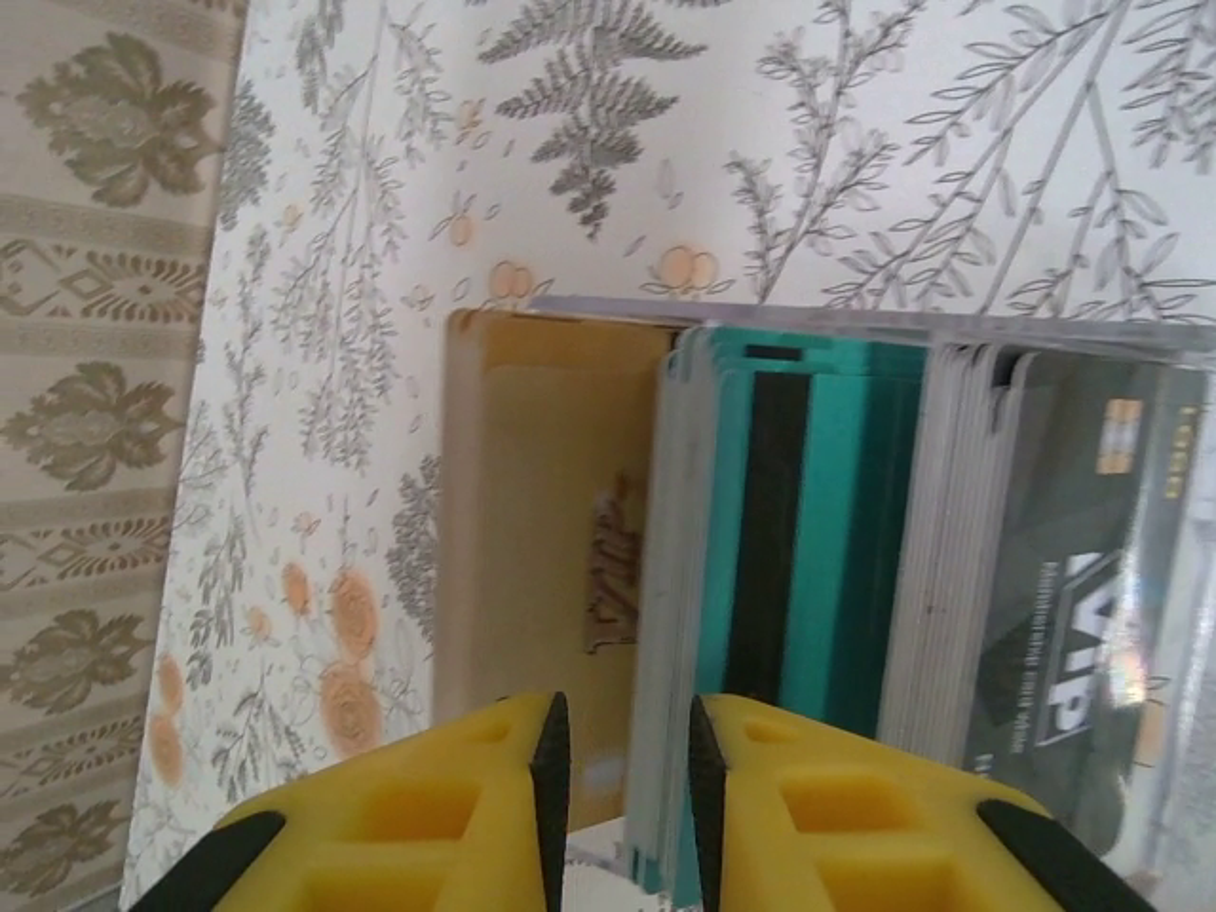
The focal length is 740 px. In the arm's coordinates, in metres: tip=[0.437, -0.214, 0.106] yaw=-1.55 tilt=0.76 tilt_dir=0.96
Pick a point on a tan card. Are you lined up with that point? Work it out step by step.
Tan card: at (544, 493)
Going straight down, the gripper lands at: (703, 687)
Offset right in the image: about -0.024 m
Offset up in the image: about 0.028 m
Image right, in the arm's axes = (cos(yaw), sin(yaw)) = (cos(-1.55), sin(-1.55)) = (0.021, -1.000)
Image up, in the arm's axes = (-sin(yaw), cos(yaw)) = (1.000, 0.021)
Move = offset right * image right + offset up * image up = -0.024 * (0.021, -1.000) + 0.028 * (1.000, 0.021) = (0.027, 0.025) m
Target = tip + move = (0.437, -0.214) + (0.027, 0.025) = (0.464, -0.189) m
Length of the move = sqrt(0.027^2 + 0.025^2) = 0.037 m
Lined up (within 0.02 m)? 0.037 >= 0.02, so no
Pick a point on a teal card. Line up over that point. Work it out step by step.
Teal card: at (836, 531)
Going straight down, the gripper lands at: (703, 687)
Offset right in the image: about 0.014 m
Offset up in the image: about 0.022 m
Image right, in the arm's axes = (cos(yaw), sin(yaw)) = (cos(-1.55), sin(-1.55)) = (0.021, -1.000)
Image up, in the arm's axes = (-sin(yaw), cos(yaw)) = (1.000, 0.021)
Move = offset right * image right + offset up * image up = 0.014 * (0.021, -1.000) + 0.022 * (1.000, 0.021) = (0.022, -0.014) m
Target = tip + move = (0.437, -0.214) + (0.022, -0.014) = (0.459, -0.228) m
Length of the move = sqrt(0.022^2 + (-0.014)^2) = 0.026 m
Lined up to begin with (within 0.02 m)? 0.026 >= 0.02, so no
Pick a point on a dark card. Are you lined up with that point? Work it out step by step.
Dark card: at (1095, 569)
Going straight down, the gripper lands at: (703, 687)
Offset right in the image: about 0.045 m
Offset up in the image: about 0.016 m
Image right, in the arm's axes = (cos(yaw), sin(yaw)) = (cos(-1.55), sin(-1.55)) = (0.021, -1.000)
Image up, in the arm's axes = (-sin(yaw), cos(yaw)) = (1.000, 0.021)
Move = offset right * image right + offset up * image up = 0.045 * (0.021, -1.000) + 0.016 * (1.000, 0.021) = (0.017, -0.045) m
Target = tip + move = (0.437, -0.214) + (0.017, -0.045) = (0.454, -0.259) m
Length of the move = sqrt(0.017^2 + (-0.045)^2) = 0.048 m
Lined up (within 0.02 m)? 0.048 >= 0.02, so no
